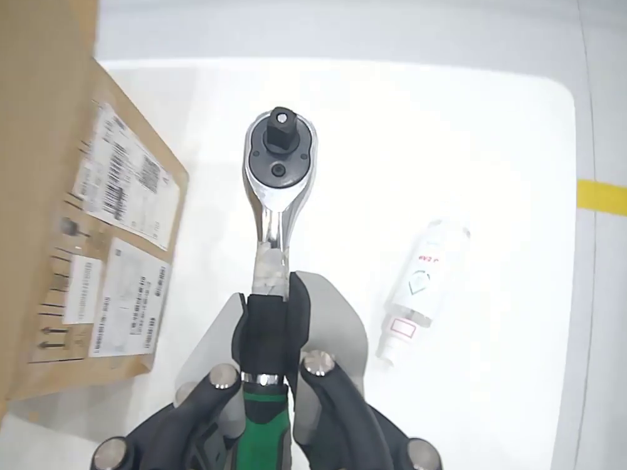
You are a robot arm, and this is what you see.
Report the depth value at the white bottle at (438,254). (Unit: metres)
Roughly 0.278 m.

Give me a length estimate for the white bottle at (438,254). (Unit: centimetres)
Roughly 14.9 cm.

